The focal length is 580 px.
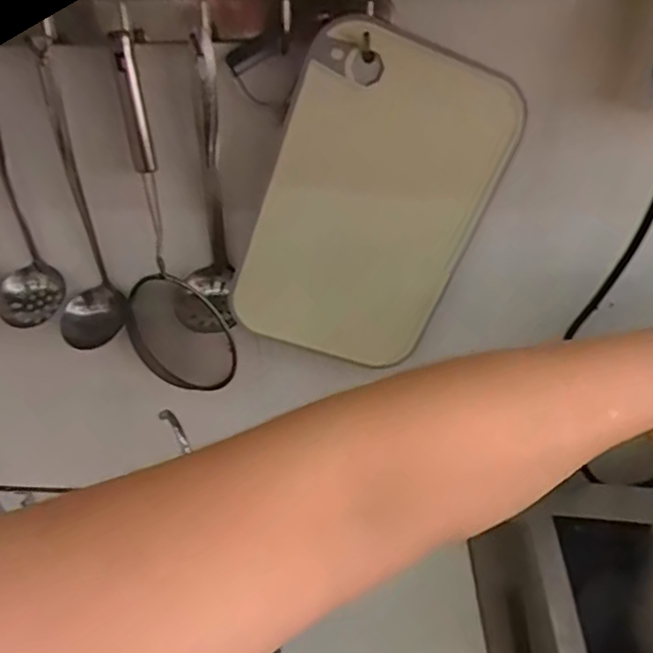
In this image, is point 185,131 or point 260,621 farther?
point 185,131

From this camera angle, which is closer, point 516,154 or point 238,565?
point 238,565

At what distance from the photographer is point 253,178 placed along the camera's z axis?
1.877ft

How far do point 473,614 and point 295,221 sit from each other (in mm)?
422

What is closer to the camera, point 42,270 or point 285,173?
point 285,173

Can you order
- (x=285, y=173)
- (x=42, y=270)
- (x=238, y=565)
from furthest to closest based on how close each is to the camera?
1. (x=42, y=270)
2. (x=285, y=173)
3. (x=238, y=565)

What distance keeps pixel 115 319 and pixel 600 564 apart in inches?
21.72

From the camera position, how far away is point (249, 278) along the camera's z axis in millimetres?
538

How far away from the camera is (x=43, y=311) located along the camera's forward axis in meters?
0.596

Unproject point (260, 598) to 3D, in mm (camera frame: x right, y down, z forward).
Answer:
(-20, 82, 175)

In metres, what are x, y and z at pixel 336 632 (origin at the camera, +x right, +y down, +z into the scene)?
(0.010, 0.297, 0.566)

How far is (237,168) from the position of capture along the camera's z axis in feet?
1.834

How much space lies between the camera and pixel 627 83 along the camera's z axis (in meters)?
0.495

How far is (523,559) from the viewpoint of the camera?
57.6 centimetres

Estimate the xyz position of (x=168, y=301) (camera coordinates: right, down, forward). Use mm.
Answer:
(-154, -24, 567)

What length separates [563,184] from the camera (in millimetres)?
528

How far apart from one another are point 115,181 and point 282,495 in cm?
42.7

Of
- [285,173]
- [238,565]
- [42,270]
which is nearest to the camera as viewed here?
[238,565]

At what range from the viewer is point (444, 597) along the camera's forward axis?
0.582 meters

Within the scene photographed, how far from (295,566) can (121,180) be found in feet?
1.467

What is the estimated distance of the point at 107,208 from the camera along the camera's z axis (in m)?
0.558

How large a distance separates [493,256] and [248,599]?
453 mm

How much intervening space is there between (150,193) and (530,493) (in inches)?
16.73
